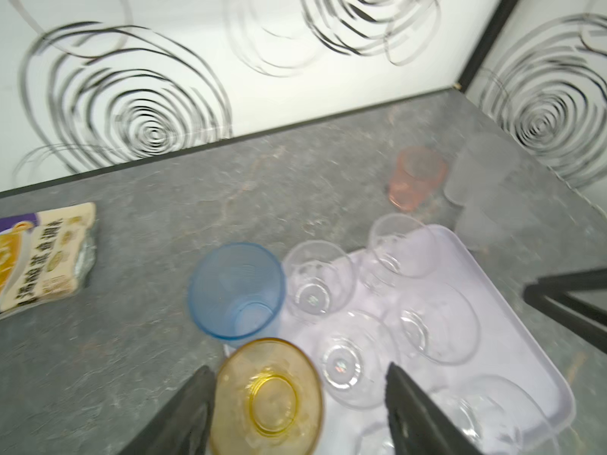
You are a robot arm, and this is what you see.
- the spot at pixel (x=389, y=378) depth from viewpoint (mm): 92
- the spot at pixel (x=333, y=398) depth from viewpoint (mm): 300
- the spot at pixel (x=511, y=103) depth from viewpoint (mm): 611
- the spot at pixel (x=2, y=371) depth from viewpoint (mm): 300
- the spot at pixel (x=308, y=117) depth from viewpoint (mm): 595
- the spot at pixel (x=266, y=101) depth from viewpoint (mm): 533
